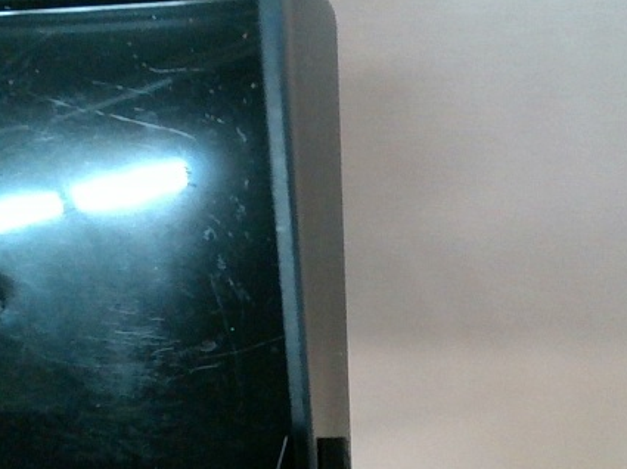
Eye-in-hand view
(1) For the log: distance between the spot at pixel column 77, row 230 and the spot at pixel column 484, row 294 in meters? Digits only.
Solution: 0.247
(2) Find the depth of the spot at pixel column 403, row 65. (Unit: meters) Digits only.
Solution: 0.330
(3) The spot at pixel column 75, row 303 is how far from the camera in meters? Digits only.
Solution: 0.258
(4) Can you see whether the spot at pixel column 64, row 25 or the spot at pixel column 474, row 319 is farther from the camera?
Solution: spot at pixel column 474, row 319
